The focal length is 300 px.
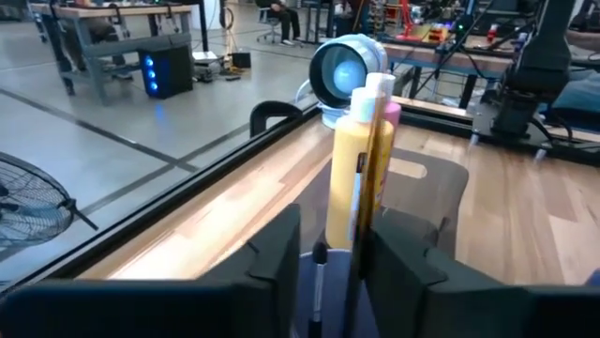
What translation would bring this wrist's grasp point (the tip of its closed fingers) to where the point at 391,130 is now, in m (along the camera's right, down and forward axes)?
(0.066, -0.054, 0.150)

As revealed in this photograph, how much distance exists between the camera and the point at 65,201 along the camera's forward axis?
118.3 centimetres

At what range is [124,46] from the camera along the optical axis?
9.732ft

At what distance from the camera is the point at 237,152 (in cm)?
47.2

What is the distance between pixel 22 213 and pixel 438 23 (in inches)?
92.34

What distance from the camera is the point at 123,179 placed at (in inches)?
76.12

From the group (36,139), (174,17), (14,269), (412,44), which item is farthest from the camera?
(174,17)

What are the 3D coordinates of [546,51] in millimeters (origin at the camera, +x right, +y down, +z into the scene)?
(393, -193, 483)

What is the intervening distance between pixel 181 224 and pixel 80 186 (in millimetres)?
1954

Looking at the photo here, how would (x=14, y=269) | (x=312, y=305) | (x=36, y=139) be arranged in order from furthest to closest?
(x=36, y=139) > (x=14, y=269) > (x=312, y=305)

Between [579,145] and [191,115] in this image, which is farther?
[191,115]

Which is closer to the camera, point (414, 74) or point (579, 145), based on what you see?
point (579, 145)

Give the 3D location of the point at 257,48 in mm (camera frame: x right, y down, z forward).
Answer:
(-791, -2185, 5381)

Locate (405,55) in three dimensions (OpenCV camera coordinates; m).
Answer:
(0.530, -0.590, 1.544)

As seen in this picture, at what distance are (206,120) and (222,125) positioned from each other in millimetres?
193

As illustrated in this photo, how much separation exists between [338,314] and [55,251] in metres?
1.705

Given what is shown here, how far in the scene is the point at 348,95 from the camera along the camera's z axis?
54.4 cm

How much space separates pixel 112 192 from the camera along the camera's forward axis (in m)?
1.810

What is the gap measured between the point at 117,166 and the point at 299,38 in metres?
4.750

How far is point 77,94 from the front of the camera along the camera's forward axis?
327.2cm

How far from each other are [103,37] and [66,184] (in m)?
1.864

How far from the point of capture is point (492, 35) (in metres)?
1.856

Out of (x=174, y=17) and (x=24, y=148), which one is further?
(x=174, y=17)

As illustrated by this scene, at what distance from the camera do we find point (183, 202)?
1.247ft

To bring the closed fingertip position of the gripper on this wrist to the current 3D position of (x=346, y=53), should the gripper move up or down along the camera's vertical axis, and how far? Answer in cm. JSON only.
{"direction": "up", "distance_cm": 22.1}

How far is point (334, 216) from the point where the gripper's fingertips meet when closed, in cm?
19.3

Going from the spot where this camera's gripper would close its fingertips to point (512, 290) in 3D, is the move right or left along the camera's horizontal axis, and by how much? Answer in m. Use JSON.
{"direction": "right", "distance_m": 0.017}
